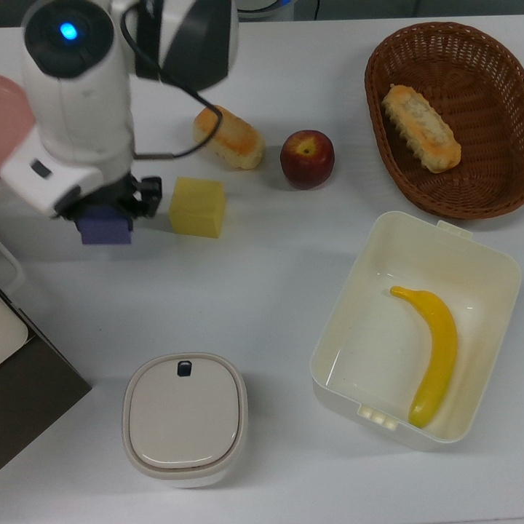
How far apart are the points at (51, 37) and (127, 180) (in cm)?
21.7
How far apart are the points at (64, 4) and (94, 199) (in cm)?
22.5
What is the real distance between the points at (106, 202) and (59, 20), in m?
0.230
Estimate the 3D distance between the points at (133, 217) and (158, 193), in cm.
6.3
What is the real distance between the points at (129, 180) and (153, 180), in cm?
4.8
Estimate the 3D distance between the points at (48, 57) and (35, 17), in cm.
3.4
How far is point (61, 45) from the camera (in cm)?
49.6
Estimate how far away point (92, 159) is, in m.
0.598
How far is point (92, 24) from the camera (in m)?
0.503
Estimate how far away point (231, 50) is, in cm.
59.6
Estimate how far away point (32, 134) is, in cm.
61.4
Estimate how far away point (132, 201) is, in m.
0.788
